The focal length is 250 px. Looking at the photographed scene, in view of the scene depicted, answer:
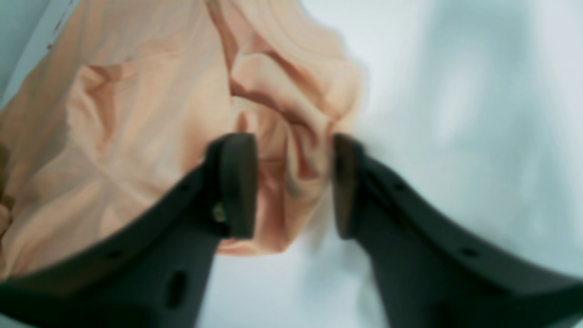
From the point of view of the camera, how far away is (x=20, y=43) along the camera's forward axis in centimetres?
47.6

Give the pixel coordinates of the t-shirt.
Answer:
(136,136)

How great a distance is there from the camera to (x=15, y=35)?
1.535 feet
